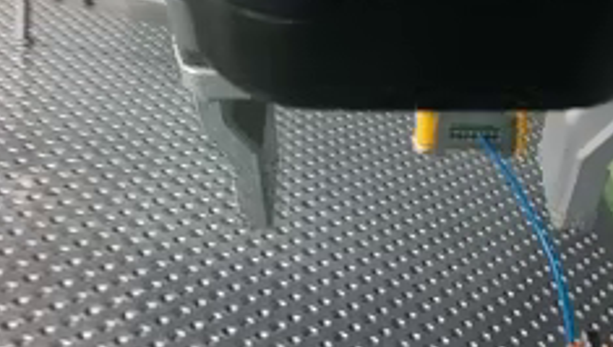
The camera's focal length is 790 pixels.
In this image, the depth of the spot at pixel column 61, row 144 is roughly 614 mm.
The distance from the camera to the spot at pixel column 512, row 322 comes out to 548 mm.
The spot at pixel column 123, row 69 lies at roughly 738 mm from the camera.
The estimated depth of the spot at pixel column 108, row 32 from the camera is 793 mm.
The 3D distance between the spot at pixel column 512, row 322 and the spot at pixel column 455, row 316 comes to 43 mm.
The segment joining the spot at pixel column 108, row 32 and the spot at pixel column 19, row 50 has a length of 97 mm.
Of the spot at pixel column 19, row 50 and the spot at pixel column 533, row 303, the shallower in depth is the spot at pixel column 533, row 303.
